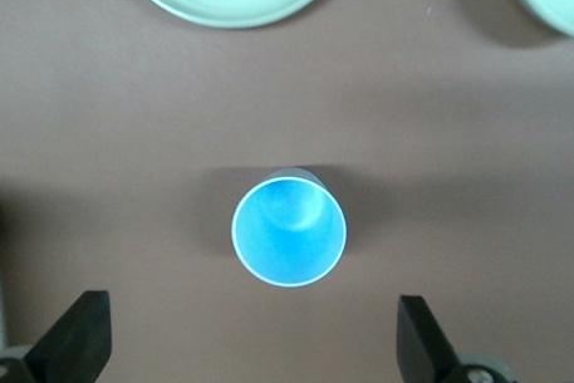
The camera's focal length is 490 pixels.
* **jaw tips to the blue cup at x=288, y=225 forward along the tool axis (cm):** 24.7
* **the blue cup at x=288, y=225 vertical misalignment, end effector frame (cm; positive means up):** -3.4
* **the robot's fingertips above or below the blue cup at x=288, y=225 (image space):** below
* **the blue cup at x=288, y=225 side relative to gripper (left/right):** right
